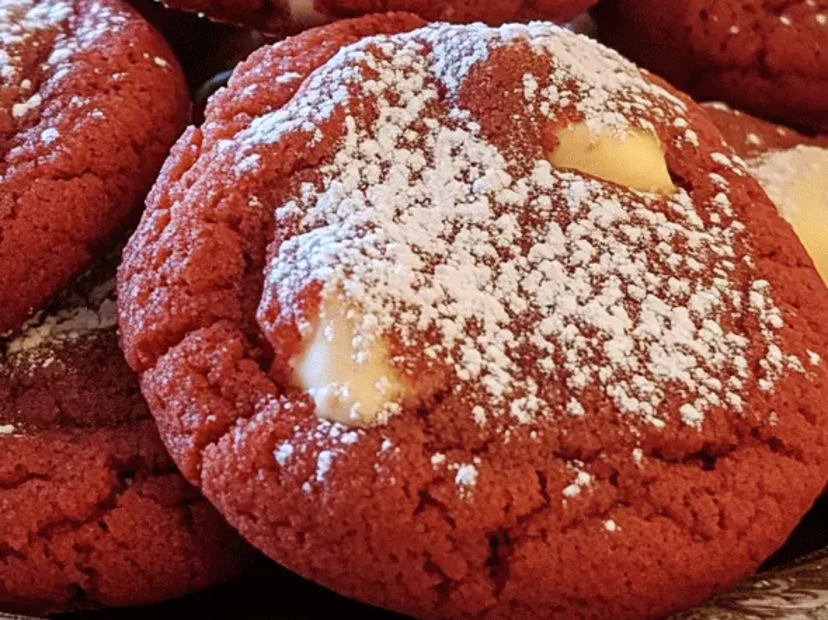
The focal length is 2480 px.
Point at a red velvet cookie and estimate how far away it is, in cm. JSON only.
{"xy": [482, 326], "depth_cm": 24.4}
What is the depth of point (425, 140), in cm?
25.6
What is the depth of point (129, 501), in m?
0.25
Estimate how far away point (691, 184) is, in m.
0.26
